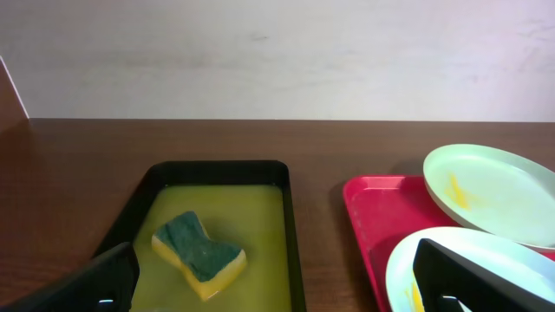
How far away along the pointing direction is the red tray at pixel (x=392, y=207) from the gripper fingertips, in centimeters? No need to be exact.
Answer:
Measured along the approach axis, the fingertips are short of the red tray at pixel (x=392, y=207) by 24cm.
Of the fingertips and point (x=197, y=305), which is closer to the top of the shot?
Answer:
The fingertips are nearer the top of the shot than point (x=197, y=305).
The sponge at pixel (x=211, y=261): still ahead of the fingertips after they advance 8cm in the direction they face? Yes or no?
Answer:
yes
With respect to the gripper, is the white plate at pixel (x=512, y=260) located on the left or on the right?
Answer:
For alignment with the white plate at pixel (x=512, y=260), the direction of travel is right.
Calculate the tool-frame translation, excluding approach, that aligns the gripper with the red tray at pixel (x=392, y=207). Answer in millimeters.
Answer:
To center the red tray at pixel (x=392, y=207) on the tool axis, the gripper moves 151mm to the right and 153mm down.
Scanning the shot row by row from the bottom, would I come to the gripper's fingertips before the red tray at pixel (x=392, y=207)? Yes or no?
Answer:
Yes.
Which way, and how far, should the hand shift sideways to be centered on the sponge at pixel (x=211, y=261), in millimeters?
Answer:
With respect to the gripper tips, the lateral displacement of the sponge at pixel (x=211, y=261) is 63mm to the left.
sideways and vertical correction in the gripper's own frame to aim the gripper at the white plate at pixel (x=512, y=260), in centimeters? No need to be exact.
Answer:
Aligning the claw with the white plate at pixel (x=512, y=260) in the gripper's own frame takes 24cm to the right and 15cm down.
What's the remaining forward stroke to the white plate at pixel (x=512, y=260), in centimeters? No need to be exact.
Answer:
In the gripper's forward direction, the gap from the tips to the white plate at pixel (x=512, y=260) measures 14cm.
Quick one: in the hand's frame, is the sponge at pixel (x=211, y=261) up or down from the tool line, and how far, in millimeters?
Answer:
For the arm to point straight at the sponge at pixel (x=211, y=261), its up/down shift in the tool frame is 133mm down.
